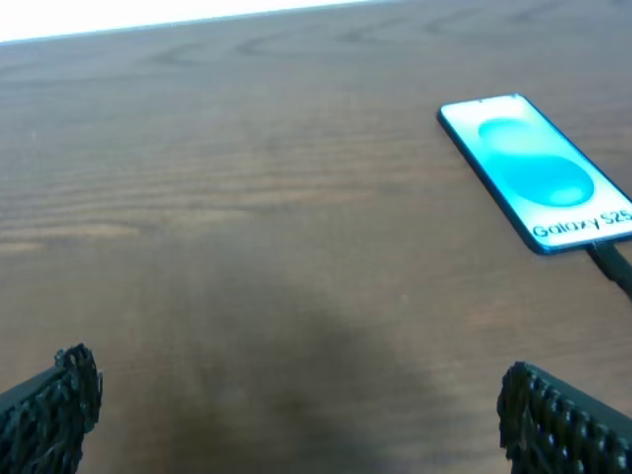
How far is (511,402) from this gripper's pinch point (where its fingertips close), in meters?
0.048

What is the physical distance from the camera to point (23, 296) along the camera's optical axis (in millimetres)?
237

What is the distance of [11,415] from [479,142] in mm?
318

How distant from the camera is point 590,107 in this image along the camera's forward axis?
36.2 cm

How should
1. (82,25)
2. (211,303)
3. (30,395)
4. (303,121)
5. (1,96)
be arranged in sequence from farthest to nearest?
(82,25), (1,96), (303,121), (211,303), (30,395)

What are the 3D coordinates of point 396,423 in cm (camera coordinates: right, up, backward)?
(3.6, -8.3, -19.0)

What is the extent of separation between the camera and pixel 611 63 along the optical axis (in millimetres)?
414

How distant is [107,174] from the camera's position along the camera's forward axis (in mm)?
311

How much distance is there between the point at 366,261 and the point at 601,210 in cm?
14.9

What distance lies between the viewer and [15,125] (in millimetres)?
358

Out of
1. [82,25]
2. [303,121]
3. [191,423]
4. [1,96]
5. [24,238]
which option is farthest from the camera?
[82,25]

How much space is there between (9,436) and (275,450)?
132 millimetres

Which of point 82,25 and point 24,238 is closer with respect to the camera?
point 24,238

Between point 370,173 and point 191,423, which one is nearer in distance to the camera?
point 191,423

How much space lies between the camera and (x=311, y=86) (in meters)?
0.394

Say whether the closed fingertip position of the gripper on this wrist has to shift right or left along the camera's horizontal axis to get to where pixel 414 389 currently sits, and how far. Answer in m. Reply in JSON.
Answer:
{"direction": "right", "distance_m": 0.050}

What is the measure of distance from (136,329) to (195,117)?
20.5 centimetres

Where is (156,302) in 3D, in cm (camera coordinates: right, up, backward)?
(-8.9, -3.6, -23.4)

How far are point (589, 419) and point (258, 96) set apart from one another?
0.361 meters

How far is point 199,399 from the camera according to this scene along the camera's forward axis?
0.198m

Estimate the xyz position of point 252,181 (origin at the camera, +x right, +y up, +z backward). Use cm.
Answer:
(-4.6, 4.0, -30.2)

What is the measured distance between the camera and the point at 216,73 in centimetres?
41.4

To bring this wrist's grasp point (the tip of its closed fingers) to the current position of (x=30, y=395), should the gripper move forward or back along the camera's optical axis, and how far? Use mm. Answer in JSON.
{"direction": "back", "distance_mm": 20}

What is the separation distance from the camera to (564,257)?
0.253 meters

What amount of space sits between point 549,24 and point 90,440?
1.859ft

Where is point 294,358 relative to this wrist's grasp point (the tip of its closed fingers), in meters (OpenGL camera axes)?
(-0.006, -0.026, -0.116)

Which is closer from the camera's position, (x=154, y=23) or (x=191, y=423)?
(x=191, y=423)
